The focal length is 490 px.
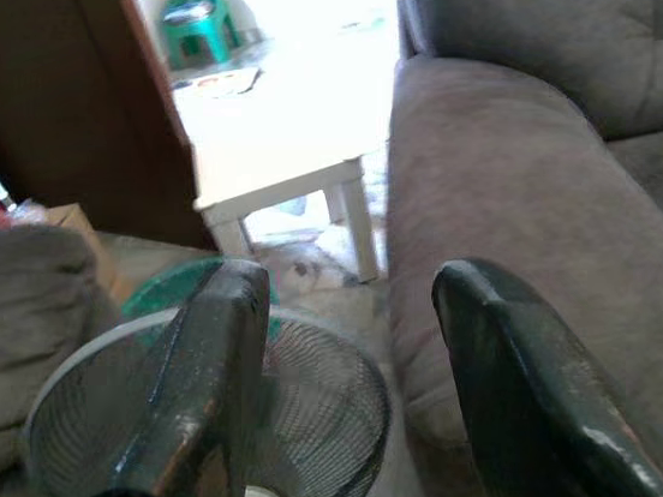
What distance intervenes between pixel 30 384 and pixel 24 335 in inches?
1.79

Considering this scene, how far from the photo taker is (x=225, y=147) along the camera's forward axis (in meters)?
1.102

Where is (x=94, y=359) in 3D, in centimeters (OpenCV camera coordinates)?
(-17.5, 8.2, 35.4)

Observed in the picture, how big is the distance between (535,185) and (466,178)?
5.8cm

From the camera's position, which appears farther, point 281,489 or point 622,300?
point 281,489

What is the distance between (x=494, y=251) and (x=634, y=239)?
111mm

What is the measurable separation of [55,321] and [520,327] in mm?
490

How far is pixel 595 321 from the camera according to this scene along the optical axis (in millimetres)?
301

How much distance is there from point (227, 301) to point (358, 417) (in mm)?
414

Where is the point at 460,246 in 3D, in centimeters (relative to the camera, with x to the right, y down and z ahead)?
(9.8, -0.2, 37.0)

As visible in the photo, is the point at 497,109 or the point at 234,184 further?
the point at 234,184

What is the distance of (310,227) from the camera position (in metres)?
1.340

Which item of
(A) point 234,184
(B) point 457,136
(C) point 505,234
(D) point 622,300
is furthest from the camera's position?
(A) point 234,184

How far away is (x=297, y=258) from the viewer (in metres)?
1.247

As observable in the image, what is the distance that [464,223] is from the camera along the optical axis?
389 mm

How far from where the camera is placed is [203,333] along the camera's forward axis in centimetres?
6.6

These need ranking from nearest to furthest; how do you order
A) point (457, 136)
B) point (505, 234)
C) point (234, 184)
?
point (505, 234) < point (457, 136) < point (234, 184)

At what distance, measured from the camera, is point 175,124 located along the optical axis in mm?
1122

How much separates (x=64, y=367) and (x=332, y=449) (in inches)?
9.64

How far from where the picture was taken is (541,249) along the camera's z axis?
13.71 inches

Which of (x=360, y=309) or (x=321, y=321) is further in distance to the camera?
(x=360, y=309)

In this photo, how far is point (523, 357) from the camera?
0.066 m

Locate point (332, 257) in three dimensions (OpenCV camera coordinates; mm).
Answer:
(1, 22, 1225)
